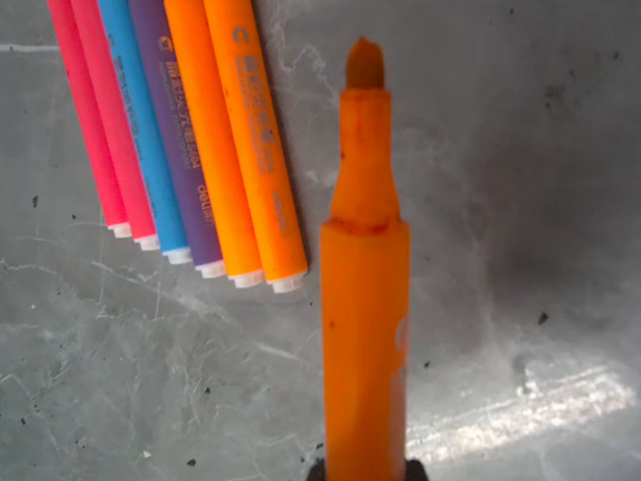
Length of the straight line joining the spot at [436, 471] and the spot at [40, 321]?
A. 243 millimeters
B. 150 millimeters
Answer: A
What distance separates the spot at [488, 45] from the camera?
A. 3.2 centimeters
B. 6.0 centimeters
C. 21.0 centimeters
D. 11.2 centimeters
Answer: D
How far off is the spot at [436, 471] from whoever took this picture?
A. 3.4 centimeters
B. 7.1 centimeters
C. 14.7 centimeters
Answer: C
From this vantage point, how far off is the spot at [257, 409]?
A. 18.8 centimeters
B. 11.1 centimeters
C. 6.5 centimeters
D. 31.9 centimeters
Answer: A
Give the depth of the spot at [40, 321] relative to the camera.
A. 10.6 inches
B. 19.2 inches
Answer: A
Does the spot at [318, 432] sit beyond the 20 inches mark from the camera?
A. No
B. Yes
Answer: A
